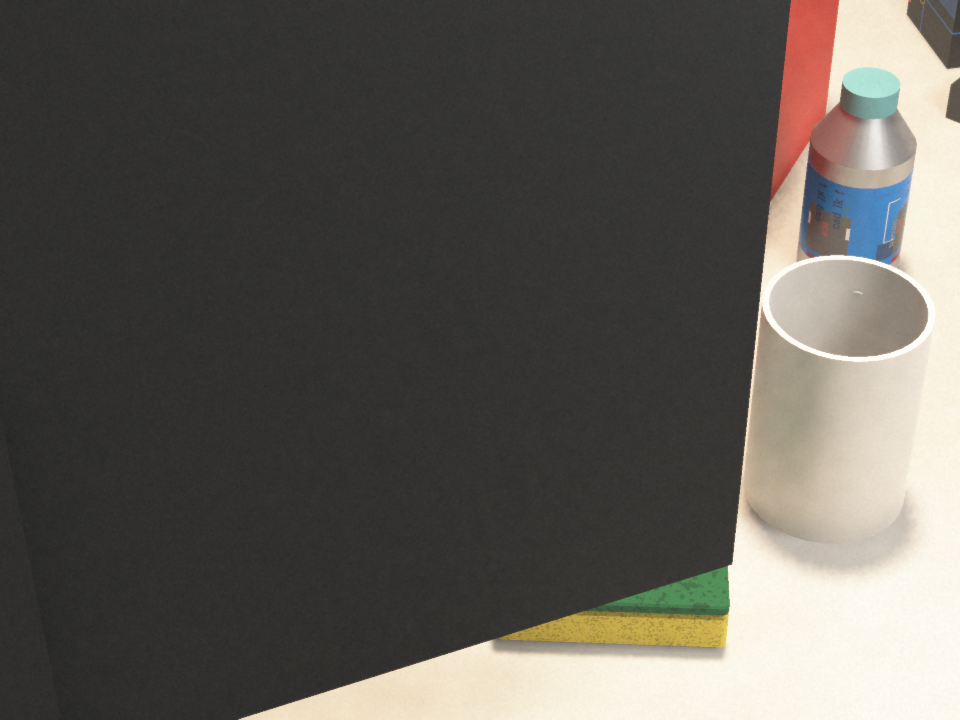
(1) Looking at this photo, what's the depth of the surface at (719, 694) in m?
Solution: 0.919
(2) Depth to the bottle seen at (859, 173), please. Answer in m.
Solution: 1.089
(3) If you measured from the camera, would the surface at (549, 386) or the surface at (769, 442) be closer?
Solution: surface at (549, 386)
(4) Estimate the true distance between the mug seen at (836, 405) and the bottle seen at (859, 173). Answer in m.
Solution: 0.196
(5) The mug seen at (836, 405) — depth in m?
Solution: 0.936
